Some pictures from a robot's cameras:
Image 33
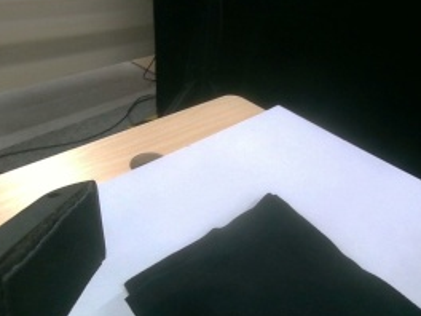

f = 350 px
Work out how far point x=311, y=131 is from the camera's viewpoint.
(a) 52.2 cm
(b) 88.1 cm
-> a
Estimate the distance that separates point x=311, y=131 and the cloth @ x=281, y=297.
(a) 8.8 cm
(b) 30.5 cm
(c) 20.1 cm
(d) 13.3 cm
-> b
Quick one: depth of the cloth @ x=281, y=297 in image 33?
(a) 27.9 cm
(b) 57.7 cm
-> a
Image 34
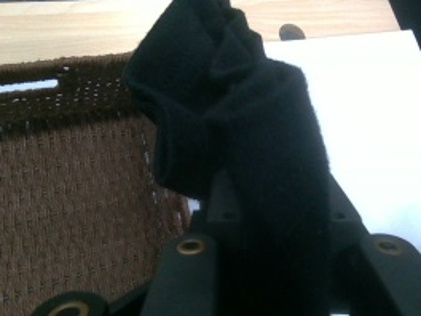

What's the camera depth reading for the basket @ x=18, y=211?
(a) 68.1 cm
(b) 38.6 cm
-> b
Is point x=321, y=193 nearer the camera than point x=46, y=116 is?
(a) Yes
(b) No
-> a
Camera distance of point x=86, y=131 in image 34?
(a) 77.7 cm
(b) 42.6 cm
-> b
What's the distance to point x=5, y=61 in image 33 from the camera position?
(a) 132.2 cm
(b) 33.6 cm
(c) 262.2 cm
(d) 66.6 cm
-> a
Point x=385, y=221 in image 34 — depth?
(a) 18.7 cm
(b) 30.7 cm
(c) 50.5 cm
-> c
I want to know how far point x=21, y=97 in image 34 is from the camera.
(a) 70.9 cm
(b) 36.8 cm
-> b
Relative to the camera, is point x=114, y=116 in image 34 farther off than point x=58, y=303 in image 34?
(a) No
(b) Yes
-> b
